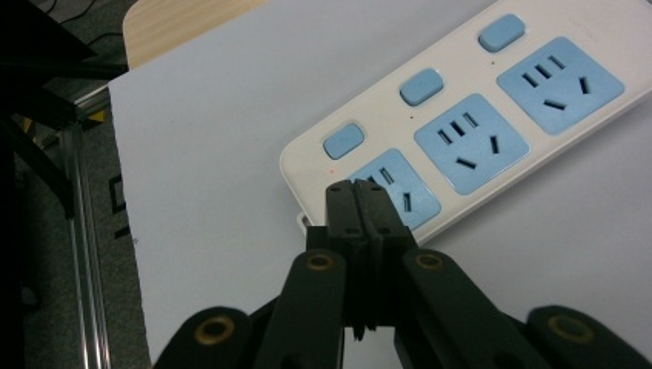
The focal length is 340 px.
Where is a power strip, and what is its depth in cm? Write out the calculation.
Pixel: (537, 73)
Edges: (433, 45), (520, 179)
Size in pixels = sqrt((520 - 433)**2 + (179 - 45)**2) = 160 px
True size ~ 7.1 cm
Distance from the camera = focal length * true size / size in pixels = 340 * 7.1 / 160 = 15.1 cm
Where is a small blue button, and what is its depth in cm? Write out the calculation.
Pixel: (506, 29)
Edges: (483, 45), (520, 20)
Size in pixels = sqrt((520 - 483)**2 + (45 - 20)**2) = 45 px
True size ~ 1.9 cm
Distance from the camera = focal length * true size / size in pixels = 340 * 1.9 / 45 = 14.4 cm
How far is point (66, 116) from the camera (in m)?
1.20
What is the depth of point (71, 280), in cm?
102.1
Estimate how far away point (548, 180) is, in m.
0.15
